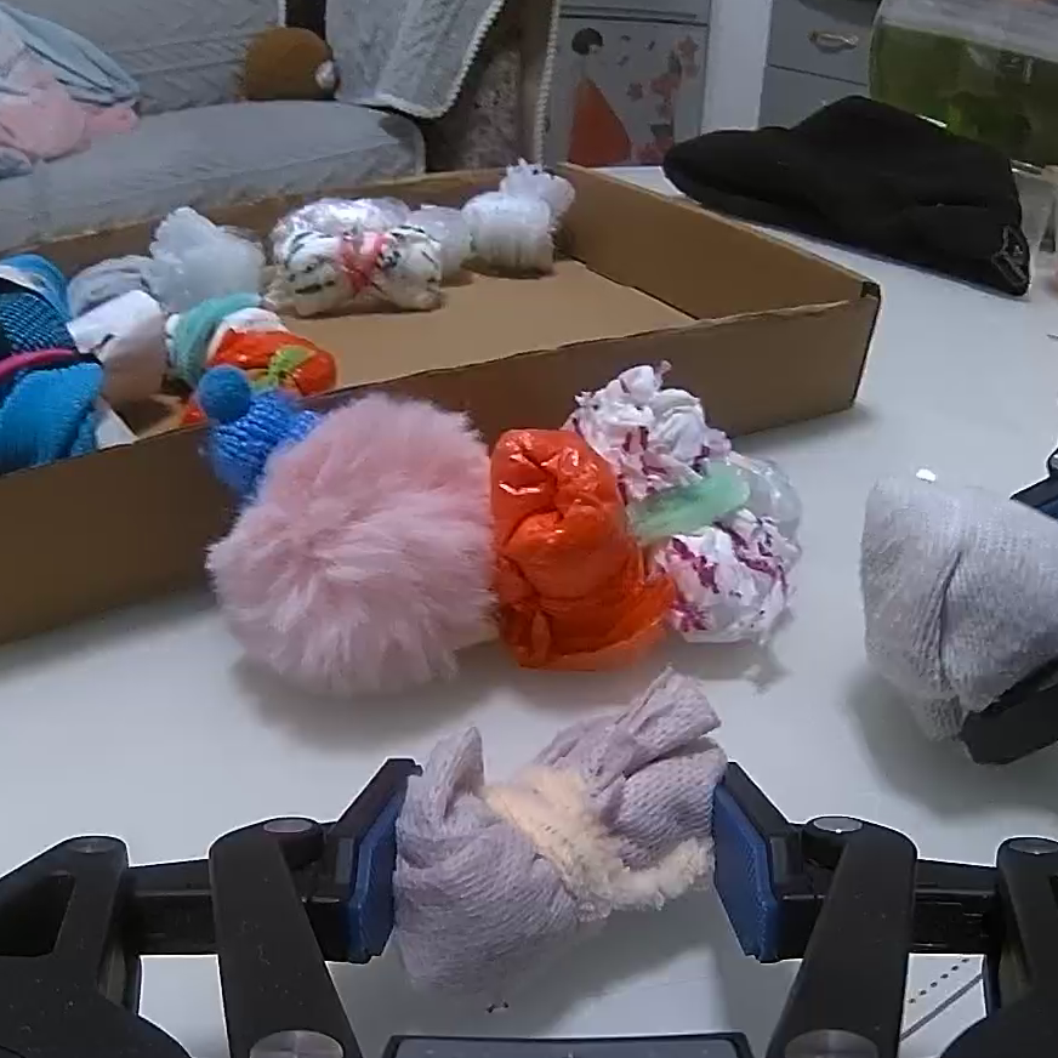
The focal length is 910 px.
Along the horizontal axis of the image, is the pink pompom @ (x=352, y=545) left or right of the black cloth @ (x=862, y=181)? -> Left.
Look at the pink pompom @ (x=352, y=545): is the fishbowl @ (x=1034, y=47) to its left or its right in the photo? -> Right.
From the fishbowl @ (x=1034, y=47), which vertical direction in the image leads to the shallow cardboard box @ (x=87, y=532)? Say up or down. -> Down.
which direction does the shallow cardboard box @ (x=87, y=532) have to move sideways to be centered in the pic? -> Right.
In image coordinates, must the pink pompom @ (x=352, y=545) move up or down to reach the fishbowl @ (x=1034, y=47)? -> Up.
